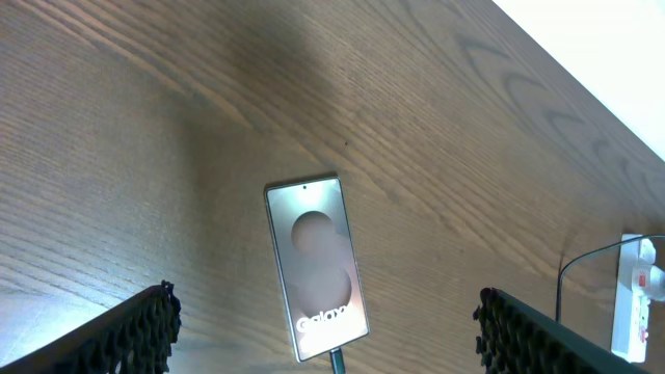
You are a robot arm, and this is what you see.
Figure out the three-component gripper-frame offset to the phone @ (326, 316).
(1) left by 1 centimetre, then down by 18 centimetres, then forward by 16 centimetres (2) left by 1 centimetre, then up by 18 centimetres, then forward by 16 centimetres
(1) left by 1 centimetre, then down by 18 centimetres, then forward by 16 centimetres
